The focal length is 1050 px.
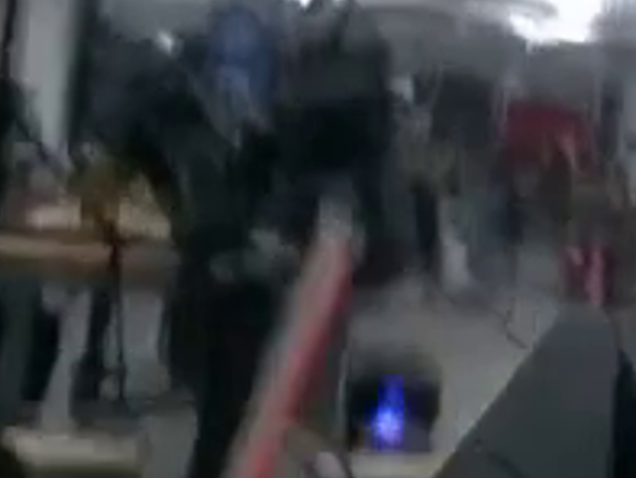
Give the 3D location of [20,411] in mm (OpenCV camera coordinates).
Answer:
(-568, 337, 2199)

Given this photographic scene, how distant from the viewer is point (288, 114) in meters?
0.588

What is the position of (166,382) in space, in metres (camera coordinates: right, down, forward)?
(-0.099, 0.098, 0.749)

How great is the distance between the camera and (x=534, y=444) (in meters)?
0.074

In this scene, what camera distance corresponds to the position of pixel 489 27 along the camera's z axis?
423.1 centimetres

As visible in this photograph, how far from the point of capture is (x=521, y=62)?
4.213 metres

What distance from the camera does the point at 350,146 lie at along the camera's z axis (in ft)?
1.902

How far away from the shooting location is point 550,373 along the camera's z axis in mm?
88

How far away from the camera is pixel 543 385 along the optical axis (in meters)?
0.085

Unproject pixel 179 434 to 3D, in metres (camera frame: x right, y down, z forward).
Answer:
(-0.092, 0.135, 0.756)

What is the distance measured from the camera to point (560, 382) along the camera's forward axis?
85 millimetres

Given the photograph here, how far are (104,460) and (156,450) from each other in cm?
7.8

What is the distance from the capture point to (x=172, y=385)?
2.444 ft
